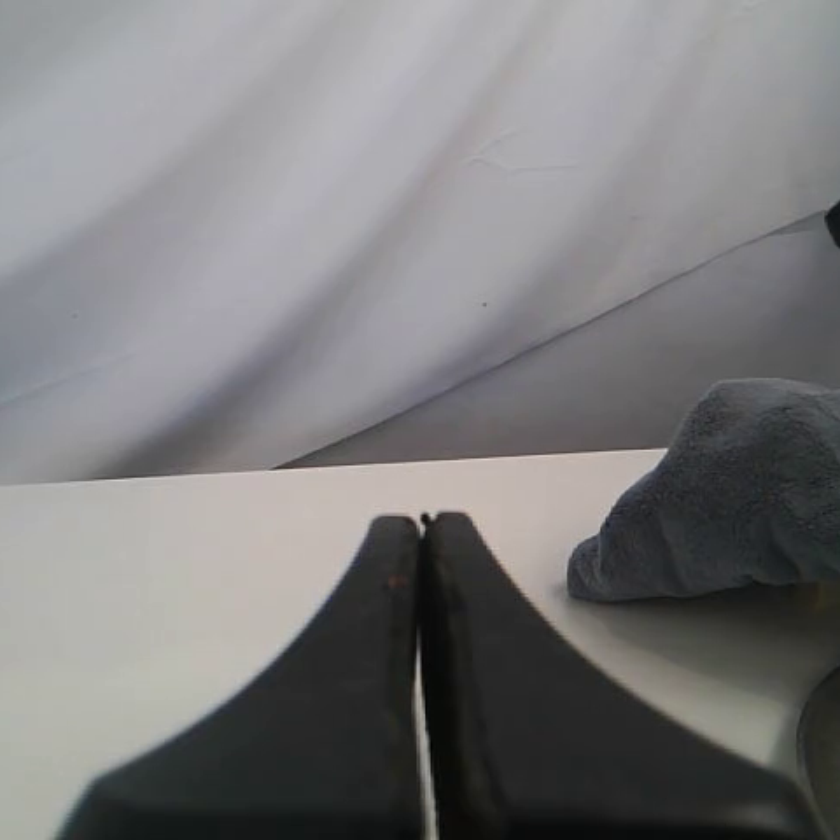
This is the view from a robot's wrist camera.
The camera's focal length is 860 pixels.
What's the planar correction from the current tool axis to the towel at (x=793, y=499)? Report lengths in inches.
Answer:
Move 5.5 inches to the right and 3.2 inches down.
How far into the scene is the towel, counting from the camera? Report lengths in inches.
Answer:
12.6 inches or so.
